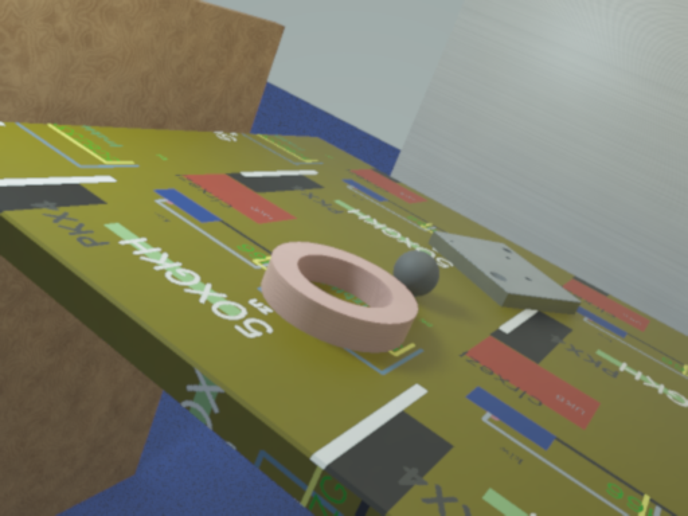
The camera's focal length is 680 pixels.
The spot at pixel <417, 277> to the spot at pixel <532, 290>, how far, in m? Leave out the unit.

0.17

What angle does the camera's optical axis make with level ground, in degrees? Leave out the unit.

20

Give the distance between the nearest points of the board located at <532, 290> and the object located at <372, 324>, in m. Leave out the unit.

0.15

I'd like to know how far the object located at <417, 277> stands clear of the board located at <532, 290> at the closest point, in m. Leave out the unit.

0.09

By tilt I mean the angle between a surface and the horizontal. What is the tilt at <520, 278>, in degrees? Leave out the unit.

1

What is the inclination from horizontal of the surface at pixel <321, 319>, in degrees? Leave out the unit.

90

